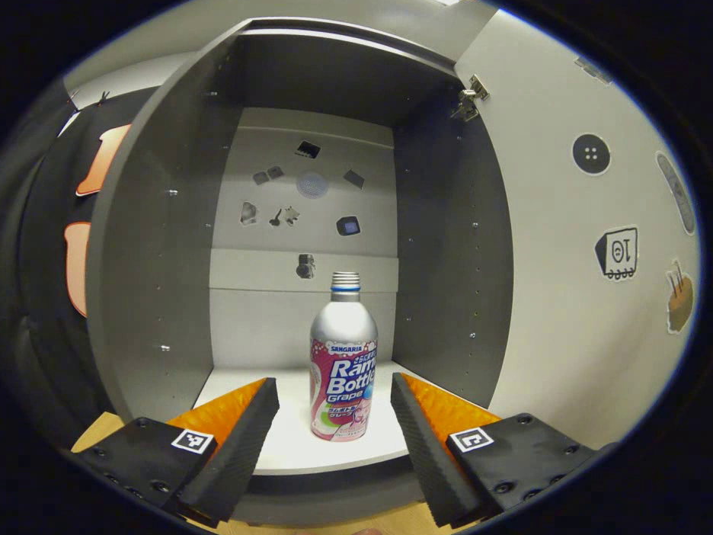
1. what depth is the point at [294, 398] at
27.8 cm.
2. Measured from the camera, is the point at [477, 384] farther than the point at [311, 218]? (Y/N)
N
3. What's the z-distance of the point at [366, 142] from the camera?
46.1 cm from the camera.
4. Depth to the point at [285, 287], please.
It's about 38.0 cm away.
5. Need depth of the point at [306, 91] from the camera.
I'd say 34.4 cm.
